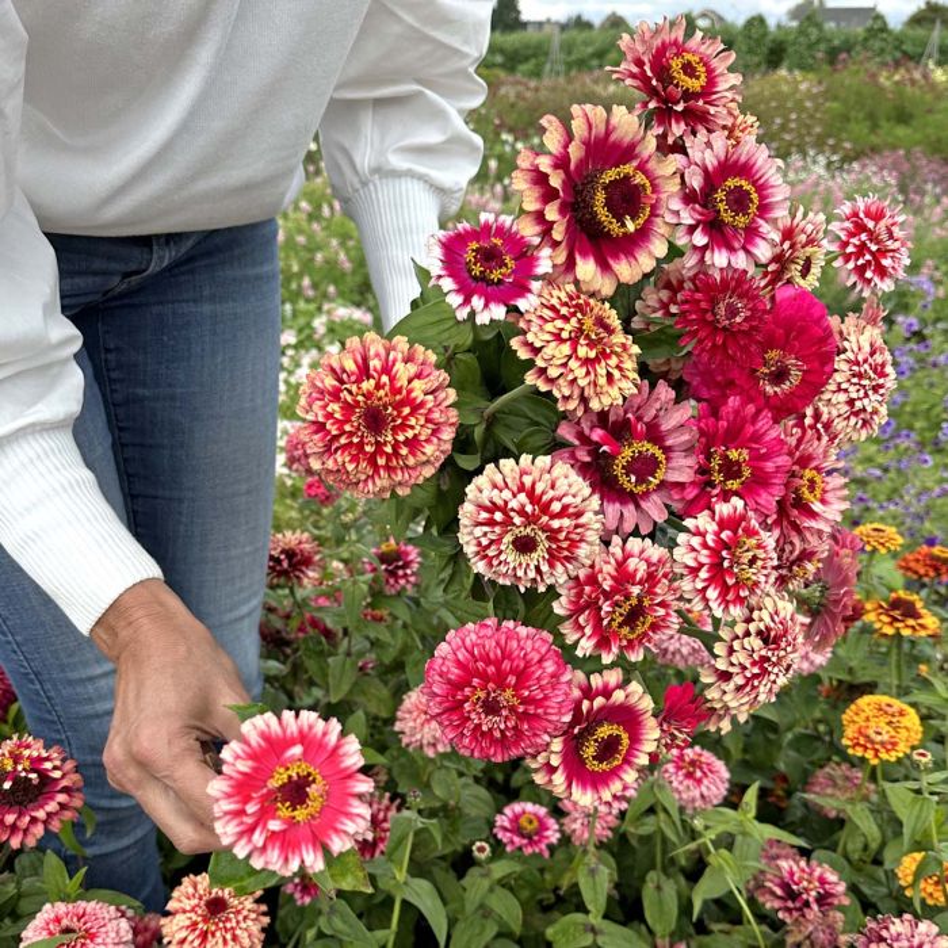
- I'm curious how wide the bouquet of zinnias is.
- approx. 302 millimetres
- What gripper opening do I need for the flower center disc at (612, 202)?
- approx. 43 millimetres
- how wide the pink zinnia flower at (597, 198) is?
- approx. 102 millimetres
- For a two-finger grasp, how wide is the yellow pollen ring at (607, 213)?
- approx. 38 millimetres
